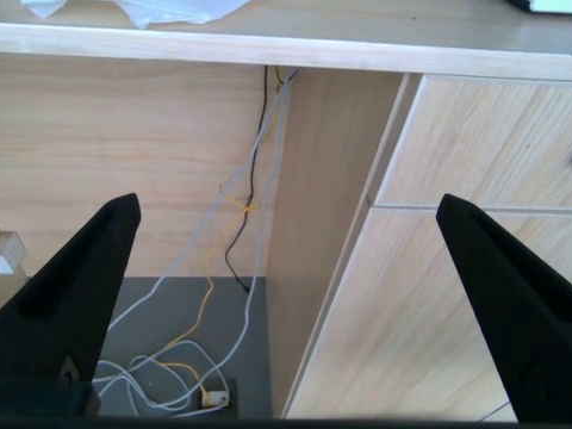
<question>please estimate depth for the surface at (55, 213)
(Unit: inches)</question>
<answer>Close to 39.5 in.</answer>
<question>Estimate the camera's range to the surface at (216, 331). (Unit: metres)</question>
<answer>Somewhere near 1.114 m.</answer>
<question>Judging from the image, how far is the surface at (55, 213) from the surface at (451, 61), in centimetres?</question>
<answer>104.4 cm or so.</answer>
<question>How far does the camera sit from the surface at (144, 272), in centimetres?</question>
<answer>Around 120.4 cm.</answer>
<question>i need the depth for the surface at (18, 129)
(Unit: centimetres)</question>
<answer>Depth: 82.1 cm.</answer>
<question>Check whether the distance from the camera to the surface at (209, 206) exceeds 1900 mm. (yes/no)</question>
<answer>no</answer>
